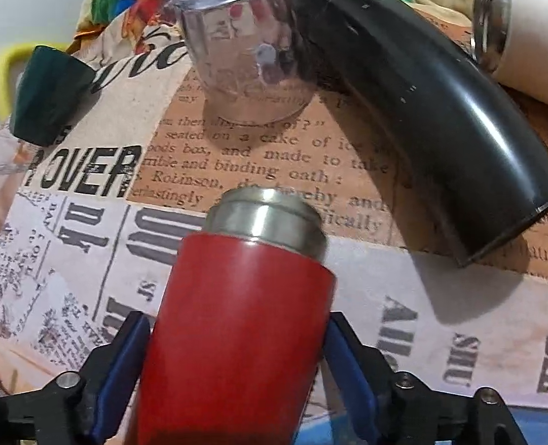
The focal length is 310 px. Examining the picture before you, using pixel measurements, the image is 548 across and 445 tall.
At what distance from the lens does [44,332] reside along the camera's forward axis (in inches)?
6.31

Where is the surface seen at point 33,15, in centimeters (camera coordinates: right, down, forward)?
(-98.7, -93.5, 82.7)

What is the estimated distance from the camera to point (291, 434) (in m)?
0.09

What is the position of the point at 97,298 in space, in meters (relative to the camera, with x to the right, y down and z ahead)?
(-0.104, 0.045, 0.161)

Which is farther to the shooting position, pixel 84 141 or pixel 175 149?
pixel 84 141

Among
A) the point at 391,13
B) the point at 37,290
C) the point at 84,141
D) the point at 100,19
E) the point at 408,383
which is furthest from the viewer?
the point at 100,19

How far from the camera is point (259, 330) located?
0.09m

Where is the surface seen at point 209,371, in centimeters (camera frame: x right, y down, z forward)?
(-1.8, 4.4, 8.5)

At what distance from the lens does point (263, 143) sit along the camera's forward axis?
17.8 centimetres

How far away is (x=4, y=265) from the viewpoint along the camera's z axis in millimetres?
197

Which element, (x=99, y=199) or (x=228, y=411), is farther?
(x=99, y=199)

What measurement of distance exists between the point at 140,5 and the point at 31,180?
35.0cm

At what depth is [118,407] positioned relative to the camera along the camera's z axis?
0.07 meters

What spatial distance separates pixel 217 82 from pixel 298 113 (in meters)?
0.05

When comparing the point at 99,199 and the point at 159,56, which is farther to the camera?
the point at 159,56

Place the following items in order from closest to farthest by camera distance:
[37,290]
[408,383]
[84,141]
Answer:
[408,383], [37,290], [84,141]

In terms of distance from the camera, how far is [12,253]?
0.20m

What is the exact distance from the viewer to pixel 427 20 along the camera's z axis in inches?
4.72

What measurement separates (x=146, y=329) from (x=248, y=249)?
0.05m

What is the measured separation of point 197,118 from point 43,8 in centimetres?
146.6

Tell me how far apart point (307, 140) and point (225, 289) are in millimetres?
110

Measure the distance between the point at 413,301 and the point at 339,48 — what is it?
0.13 m

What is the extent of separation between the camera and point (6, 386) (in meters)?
0.15
